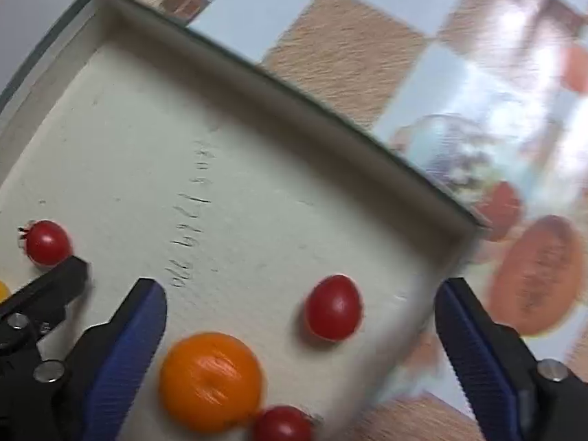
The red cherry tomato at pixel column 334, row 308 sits 0.14 meters from the camera.
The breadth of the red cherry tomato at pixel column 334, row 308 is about 0.02 meters.
